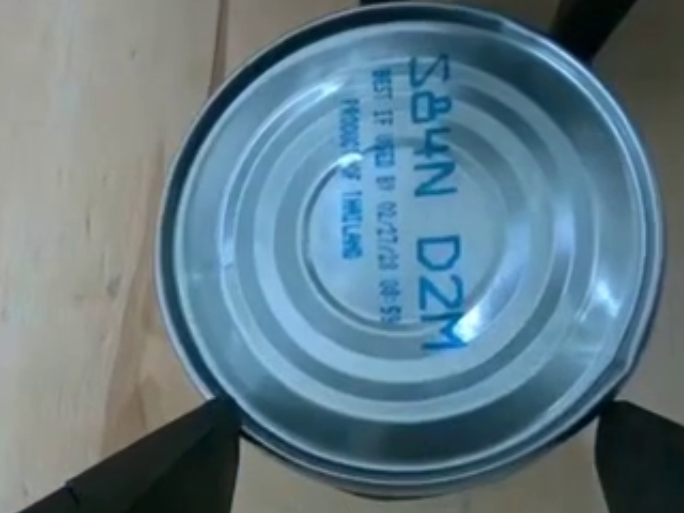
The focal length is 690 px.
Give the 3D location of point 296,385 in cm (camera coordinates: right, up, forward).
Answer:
(-0.6, -1.8, 9.4)

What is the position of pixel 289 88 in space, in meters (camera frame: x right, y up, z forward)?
(-0.008, 0.025, 0.107)

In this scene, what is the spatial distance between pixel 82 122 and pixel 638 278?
0.118m

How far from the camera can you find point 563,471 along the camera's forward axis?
121mm

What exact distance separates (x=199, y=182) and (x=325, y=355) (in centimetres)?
3.3

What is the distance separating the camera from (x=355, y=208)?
3.94 inches

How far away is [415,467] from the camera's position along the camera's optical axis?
0.089 m

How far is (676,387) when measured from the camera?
0.399ft

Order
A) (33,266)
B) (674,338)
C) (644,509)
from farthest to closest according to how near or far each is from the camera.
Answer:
(33,266)
(674,338)
(644,509)

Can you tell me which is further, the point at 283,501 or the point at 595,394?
the point at 283,501

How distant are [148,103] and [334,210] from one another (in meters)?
0.071

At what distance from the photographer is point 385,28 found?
0.355 ft

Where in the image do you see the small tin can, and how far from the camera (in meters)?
[413, 246], 0.097 meters

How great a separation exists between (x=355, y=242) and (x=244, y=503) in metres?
0.060

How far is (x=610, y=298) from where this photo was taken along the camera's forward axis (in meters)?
0.093

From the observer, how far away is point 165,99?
152 mm

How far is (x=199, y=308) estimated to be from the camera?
0.099m

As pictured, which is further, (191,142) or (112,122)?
(112,122)
